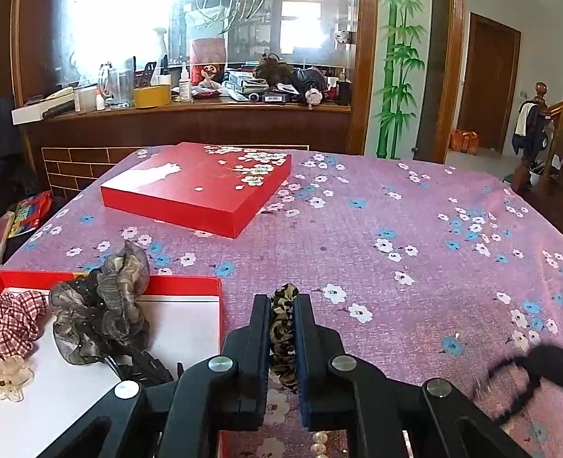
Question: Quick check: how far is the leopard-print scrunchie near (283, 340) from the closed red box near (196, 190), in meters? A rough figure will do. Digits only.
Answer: 0.32

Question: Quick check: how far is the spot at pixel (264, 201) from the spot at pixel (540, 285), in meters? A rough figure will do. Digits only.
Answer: 0.41

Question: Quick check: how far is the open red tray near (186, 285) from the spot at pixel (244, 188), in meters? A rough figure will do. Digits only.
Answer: 0.18

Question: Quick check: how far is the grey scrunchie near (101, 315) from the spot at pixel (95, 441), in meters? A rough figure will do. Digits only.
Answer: 0.17

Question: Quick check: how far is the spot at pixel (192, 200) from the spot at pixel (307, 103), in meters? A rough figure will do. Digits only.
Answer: 0.48

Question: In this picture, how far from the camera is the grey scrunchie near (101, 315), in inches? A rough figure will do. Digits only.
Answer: 7

